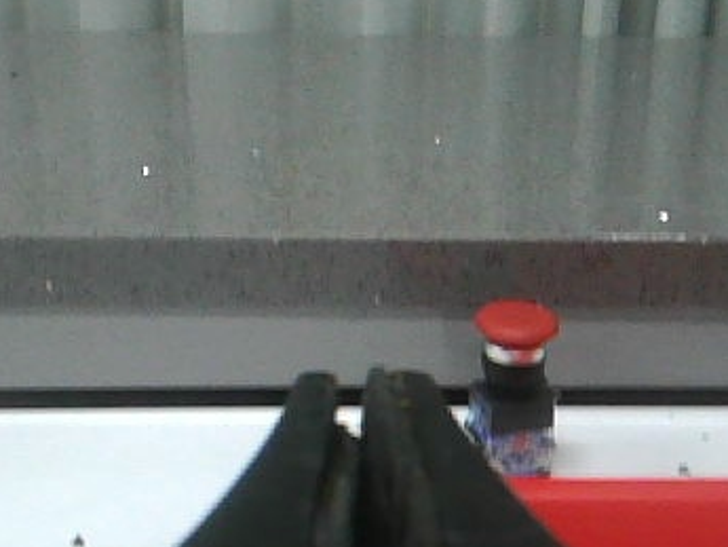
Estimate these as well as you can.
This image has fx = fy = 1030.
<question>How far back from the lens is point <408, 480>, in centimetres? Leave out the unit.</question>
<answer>9.6</answer>
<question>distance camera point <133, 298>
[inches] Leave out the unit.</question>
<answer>20.9</answer>
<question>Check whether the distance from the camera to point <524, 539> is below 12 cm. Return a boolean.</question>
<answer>true</answer>
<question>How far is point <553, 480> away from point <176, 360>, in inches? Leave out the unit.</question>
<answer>8.5</answer>
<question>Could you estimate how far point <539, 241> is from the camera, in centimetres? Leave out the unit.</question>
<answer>51.9</answer>
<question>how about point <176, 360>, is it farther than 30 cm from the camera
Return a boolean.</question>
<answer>true</answer>
